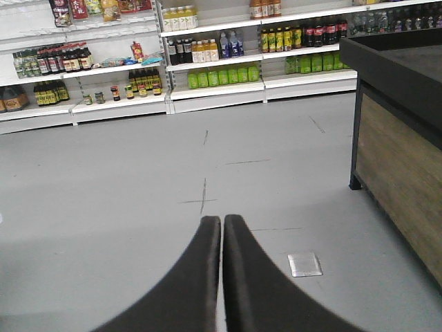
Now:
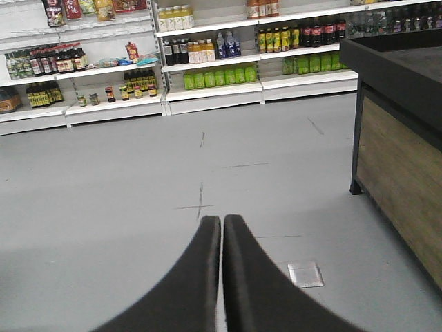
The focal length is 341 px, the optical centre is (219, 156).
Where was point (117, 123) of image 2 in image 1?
[122, 121]
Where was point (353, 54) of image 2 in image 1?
[352, 53]
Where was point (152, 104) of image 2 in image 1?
[156, 102]
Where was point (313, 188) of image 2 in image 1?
[313, 183]
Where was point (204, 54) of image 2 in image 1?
[208, 53]
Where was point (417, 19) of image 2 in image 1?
[418, 19]
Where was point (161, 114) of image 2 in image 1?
[165, 112]
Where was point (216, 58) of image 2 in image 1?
[219, 58]
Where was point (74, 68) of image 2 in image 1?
[81, 68]
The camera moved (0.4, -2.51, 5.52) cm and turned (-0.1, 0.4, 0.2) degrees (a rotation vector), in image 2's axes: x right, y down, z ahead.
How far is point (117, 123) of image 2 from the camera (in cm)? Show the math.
Match in image 1: (122, 121)
Lens distortion: small
With the camera's turn undone = (122, 121) rotated by (0.1, -0.4, -0.2) degrees = (119, 121)
Parallax in x = 119 − 117 = 2 px, too small to triangulate
Depth by eye ≈ 320.3 cm
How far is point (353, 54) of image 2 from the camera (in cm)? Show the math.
Match in image 1: (352, 53)
Lens distortion: small
With the camera's turn undone = (352, 53) rotated by (0.1, -0.4, -0.2) degrees = (349, 52)
Parallax in x = 349 − 353 = -4 px, too small to triangulate
Depth by eye ≈ 136.9 cm
